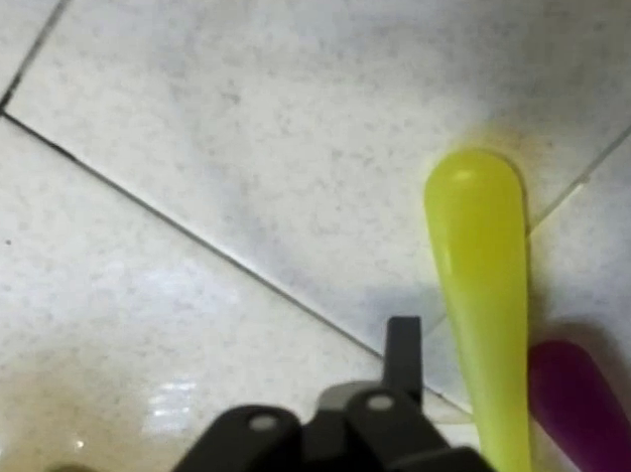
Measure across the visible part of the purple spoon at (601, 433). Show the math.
Real span ≈ 1.9 cm
Edge pixels: (564, 454), (627, 420)
Apparent span = sqrt((627 - 564)^2 + (454 - 420)^2) = 72 px
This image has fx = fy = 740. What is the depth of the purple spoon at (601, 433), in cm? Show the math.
Distance from the camera = focal length * real span / apparent span = 740 * 1.9 / 72 = 19.5 cm
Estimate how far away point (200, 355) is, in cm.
18.5
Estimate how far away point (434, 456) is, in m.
0.102
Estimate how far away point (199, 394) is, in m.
0.192
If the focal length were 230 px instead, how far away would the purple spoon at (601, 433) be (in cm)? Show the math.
Distance from the camera = focal length * real span / apparent span = 230 * 1.9 / 72 = 6.1 cm
